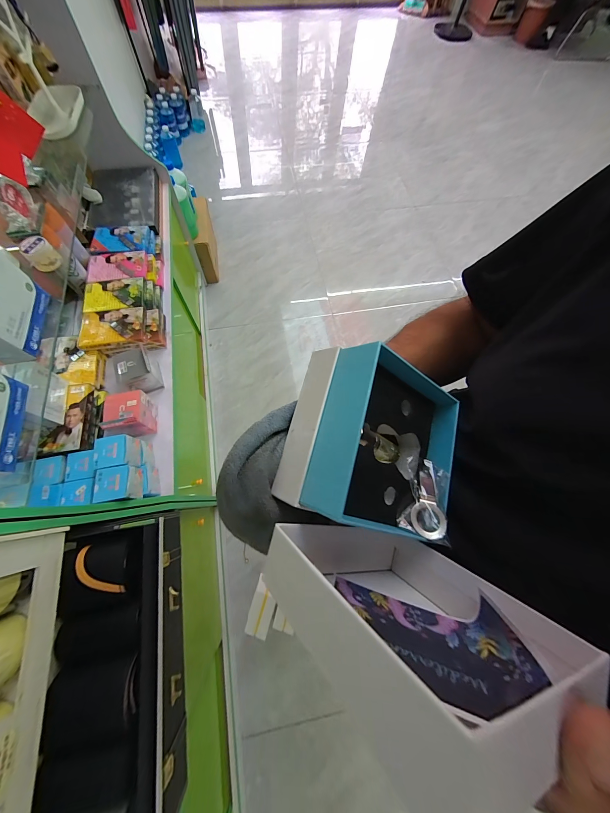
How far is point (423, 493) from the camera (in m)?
0.201
